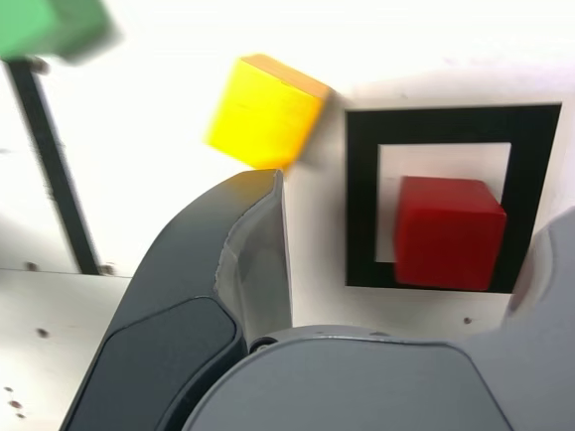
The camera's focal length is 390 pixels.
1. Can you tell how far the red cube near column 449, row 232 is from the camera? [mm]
~168 millimetres
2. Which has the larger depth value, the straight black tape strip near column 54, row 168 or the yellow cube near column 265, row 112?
the straight black tape strip
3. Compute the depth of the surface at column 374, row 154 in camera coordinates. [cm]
~20.2 centimetres
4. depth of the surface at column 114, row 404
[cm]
~5.9 centimetres
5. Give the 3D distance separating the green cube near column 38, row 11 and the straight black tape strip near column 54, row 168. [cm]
~10.8 centimetres
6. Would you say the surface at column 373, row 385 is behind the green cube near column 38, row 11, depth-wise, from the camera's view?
no
